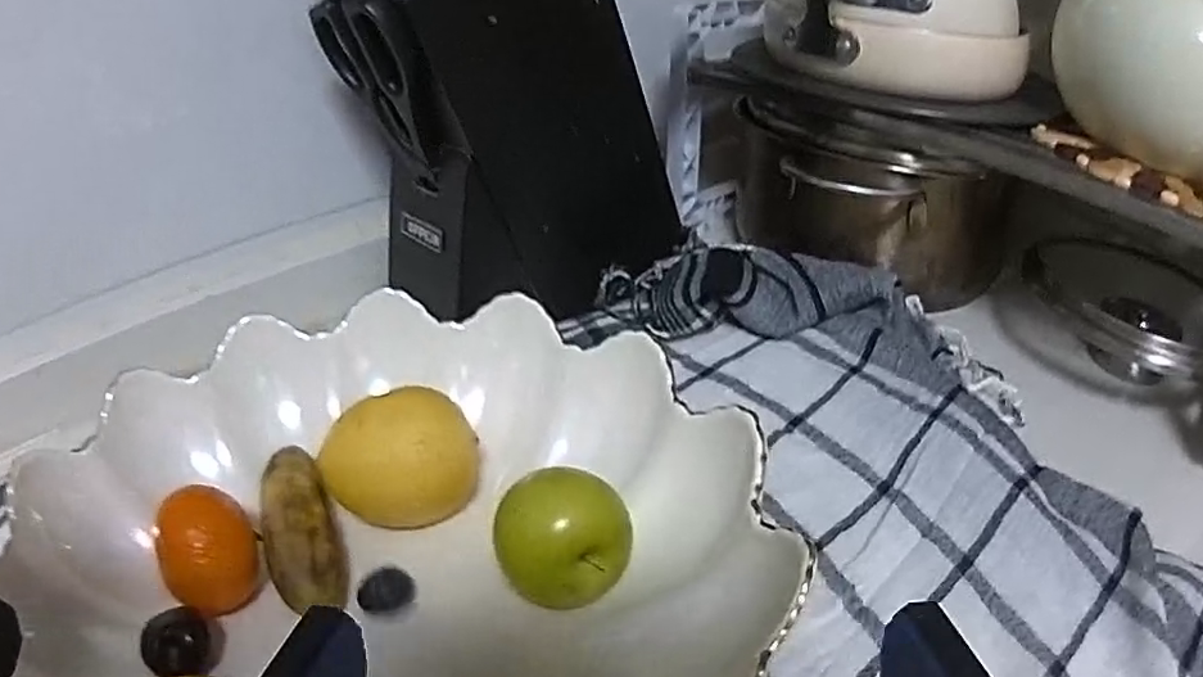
To place the green apple at the cream kettle, the robot would have to move it horizontally to the right in the image.
The cream kettle is the target; the vertical direction the green apple needs to travel in the image is up.
